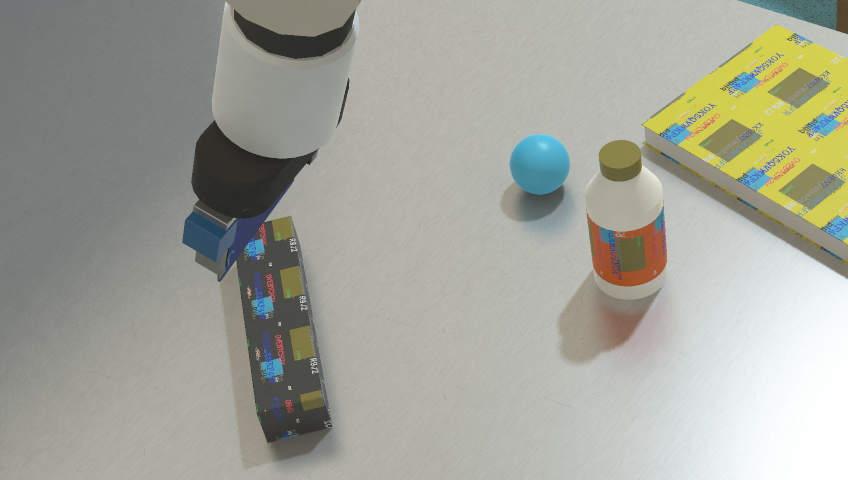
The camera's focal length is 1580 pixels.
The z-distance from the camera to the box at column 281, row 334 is four feet.
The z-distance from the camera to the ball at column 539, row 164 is four feet.
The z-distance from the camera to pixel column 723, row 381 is four feet.
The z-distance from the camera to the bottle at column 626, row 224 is four feet.
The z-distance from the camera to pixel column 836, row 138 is four feet.
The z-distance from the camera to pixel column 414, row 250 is four feet.
